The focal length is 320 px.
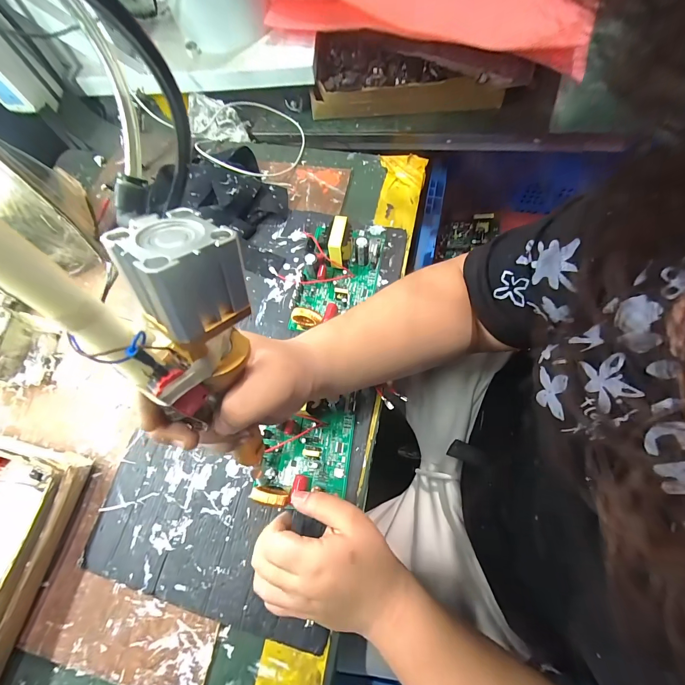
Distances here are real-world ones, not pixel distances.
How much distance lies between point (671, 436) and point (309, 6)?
0.707 m

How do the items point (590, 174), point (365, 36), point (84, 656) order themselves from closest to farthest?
point (84, 656) → point (365, 36) → point (590, 174)

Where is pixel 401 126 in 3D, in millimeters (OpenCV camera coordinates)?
(102, -372, 556)

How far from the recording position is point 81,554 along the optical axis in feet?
1.069

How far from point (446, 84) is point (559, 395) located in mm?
510

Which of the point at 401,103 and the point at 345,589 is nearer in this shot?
the point at 345,589

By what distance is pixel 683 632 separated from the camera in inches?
6.37

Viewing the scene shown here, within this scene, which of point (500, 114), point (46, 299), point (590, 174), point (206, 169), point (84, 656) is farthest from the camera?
point (590, 174)

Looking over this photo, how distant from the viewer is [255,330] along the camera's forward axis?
39.9 cm

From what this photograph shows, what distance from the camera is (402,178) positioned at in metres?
0.485

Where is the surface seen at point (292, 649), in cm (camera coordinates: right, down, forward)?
(-4.5, 27.7, 29.1)

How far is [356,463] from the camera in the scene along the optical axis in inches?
13.36

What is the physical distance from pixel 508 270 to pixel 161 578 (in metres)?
0.437

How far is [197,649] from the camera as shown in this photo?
293 mm

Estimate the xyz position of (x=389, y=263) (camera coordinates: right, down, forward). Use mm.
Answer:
(63, -105, 427)

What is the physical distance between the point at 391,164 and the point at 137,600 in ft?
2.029

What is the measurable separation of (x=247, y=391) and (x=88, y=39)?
0.684 metres

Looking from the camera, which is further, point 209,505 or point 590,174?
point 590,174

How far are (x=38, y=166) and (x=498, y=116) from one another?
0.675 m

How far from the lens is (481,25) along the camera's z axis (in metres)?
0.549

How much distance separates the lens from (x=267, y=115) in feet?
1.929

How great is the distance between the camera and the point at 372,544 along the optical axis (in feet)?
0.893

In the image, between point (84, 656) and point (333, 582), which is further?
point (84, 656)
